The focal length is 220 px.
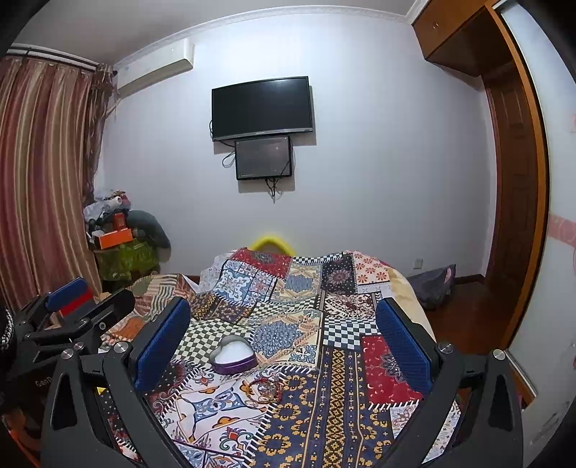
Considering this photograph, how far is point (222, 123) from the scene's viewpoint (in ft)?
4.643

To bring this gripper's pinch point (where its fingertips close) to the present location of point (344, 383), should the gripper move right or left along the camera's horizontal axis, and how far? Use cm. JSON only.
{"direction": "right", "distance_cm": 10.8}

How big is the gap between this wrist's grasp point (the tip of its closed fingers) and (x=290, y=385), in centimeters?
28.6

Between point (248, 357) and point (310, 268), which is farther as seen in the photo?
point (310, 268)

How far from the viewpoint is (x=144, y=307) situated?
951 mm

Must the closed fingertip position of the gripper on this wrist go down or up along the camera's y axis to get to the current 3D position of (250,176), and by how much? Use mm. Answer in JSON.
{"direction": "up", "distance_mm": 465}

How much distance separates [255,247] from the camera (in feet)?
5.394

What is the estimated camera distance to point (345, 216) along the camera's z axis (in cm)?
156.1

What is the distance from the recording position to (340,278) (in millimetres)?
859

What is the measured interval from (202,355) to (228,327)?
0.452 ft

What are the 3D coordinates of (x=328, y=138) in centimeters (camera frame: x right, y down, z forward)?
(33.9, -70.6, 143.3)

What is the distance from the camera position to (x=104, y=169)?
5.473 feet

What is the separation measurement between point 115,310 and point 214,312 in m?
0.590

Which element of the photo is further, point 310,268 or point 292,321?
point 310,268

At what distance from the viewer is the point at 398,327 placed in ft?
0.294

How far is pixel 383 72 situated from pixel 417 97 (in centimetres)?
33.3

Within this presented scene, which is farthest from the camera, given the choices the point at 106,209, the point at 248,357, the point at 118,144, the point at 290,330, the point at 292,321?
the point at 118,144

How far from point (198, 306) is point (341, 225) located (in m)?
1.186

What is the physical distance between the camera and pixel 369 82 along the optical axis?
50.15 inches

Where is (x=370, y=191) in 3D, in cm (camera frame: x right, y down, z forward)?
(64.6, -33.8, 149.1)

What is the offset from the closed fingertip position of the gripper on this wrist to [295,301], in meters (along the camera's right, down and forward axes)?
(0.048, 0.174, 0.594)

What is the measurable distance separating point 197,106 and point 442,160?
200.8cm

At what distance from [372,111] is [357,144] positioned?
30.5 centimetres

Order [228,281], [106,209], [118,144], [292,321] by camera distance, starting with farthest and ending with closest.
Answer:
[118,144], [106,209], [228,281], [292,321]

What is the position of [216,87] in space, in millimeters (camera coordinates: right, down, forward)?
(-505, -1185, 1406)

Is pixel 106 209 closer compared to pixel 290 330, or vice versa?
pixel 290 330

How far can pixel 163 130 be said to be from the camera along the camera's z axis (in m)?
1.531
